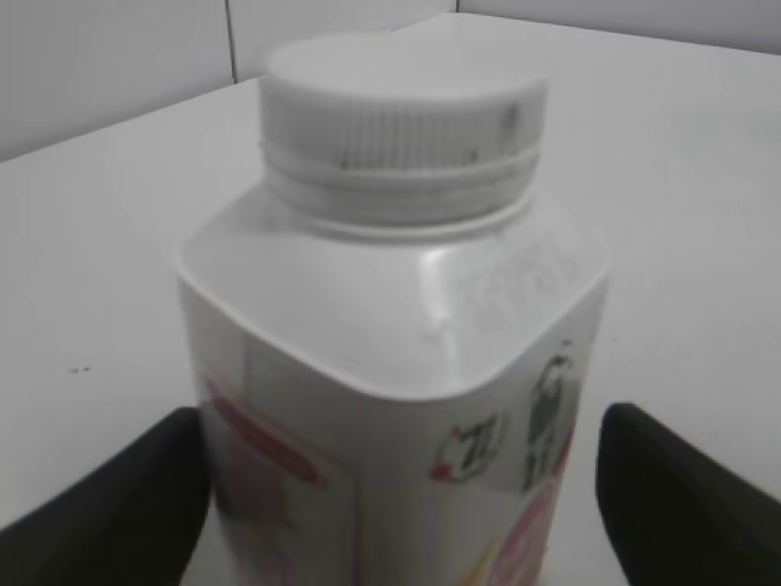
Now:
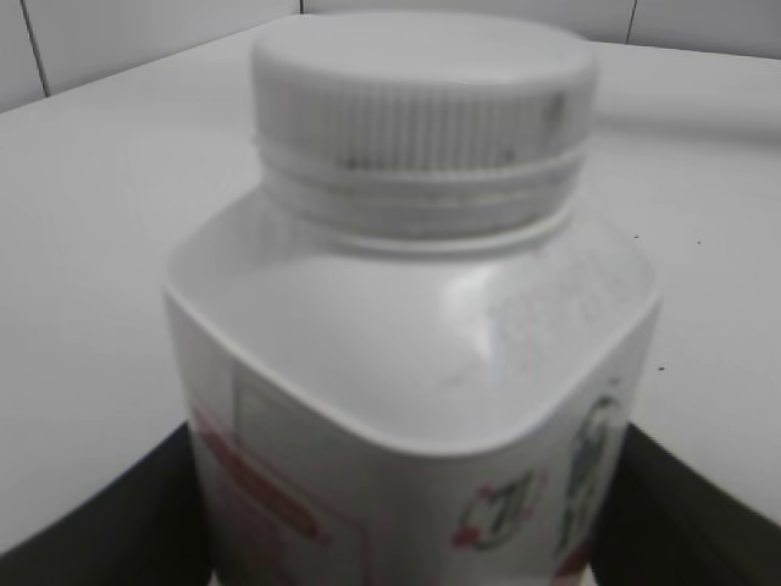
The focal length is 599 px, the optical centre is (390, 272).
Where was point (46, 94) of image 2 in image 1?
[235, 81]
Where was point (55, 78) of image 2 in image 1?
[243, 66]
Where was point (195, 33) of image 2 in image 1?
[362, 29]
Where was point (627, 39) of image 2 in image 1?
out of view
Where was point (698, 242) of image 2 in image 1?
out of view
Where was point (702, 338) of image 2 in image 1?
out of view
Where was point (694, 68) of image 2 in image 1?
out of view
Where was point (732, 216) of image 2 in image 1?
out of view
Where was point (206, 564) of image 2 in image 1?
on the gripper
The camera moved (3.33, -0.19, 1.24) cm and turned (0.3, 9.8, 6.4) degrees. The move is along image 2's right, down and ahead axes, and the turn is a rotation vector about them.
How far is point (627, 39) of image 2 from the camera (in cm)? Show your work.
In image 1: out of view, so can't triangulate
Estimated depth ≈ 72.1 cm
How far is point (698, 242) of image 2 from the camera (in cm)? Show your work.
In image 1: out of view, so can't triangulate
Estimated depth ≈ 34.8 cm
